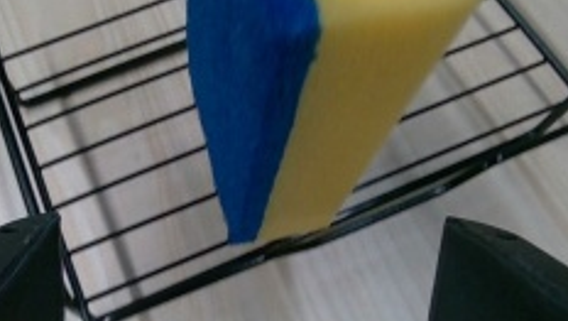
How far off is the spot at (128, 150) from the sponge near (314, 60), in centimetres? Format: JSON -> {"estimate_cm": 15.2}
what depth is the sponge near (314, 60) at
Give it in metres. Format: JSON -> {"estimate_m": 0.092}
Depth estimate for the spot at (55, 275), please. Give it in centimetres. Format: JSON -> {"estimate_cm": 8.8}
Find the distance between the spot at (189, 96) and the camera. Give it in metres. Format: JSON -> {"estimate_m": 0.240}
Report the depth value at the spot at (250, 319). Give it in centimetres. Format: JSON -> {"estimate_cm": 19.7}
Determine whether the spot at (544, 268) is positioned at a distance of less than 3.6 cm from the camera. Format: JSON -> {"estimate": false}
